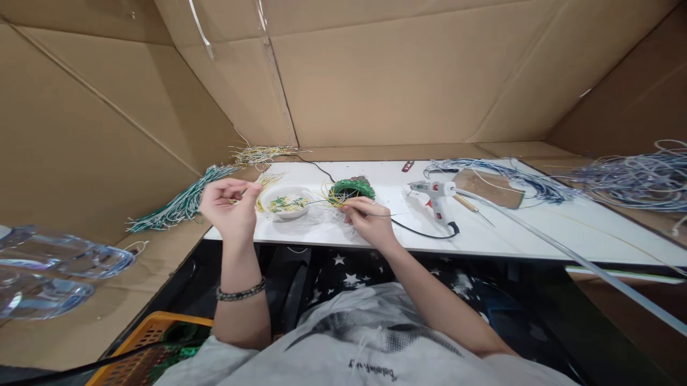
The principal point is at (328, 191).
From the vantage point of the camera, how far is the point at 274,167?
61.5 centimetres

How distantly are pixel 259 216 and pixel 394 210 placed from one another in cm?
31.7

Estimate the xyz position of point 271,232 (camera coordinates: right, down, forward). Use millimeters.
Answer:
(-119, 115, 354)

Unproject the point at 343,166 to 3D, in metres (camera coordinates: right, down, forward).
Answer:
(0.054, -0.113, 0.586)

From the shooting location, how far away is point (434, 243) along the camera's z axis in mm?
303

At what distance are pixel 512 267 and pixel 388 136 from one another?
3.107ft

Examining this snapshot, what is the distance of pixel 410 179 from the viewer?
49.1cm

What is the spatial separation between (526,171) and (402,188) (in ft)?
1.154

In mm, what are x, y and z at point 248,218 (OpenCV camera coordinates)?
(-117, 53, 249)

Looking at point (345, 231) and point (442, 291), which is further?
point (345, 231)

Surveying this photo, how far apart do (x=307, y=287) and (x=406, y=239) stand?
1.301ft

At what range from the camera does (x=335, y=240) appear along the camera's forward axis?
32.6 centimetres

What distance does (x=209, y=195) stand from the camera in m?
0.226

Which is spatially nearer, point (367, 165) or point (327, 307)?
point (327, 307)

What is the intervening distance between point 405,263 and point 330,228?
0.506ft

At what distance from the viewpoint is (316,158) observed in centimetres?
65.4

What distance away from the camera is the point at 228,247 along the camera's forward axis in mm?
239

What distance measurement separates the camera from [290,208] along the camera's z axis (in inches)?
14.78

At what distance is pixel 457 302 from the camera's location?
24.0 cm

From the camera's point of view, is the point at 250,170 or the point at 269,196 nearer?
the point at 269,196

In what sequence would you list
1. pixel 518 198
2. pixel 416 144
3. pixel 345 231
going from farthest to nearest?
pixel 416 144 > pixel 518 198 > pixel 345 231

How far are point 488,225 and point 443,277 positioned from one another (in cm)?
21.5

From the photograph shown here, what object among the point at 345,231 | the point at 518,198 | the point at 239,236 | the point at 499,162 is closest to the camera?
the point at 239,236
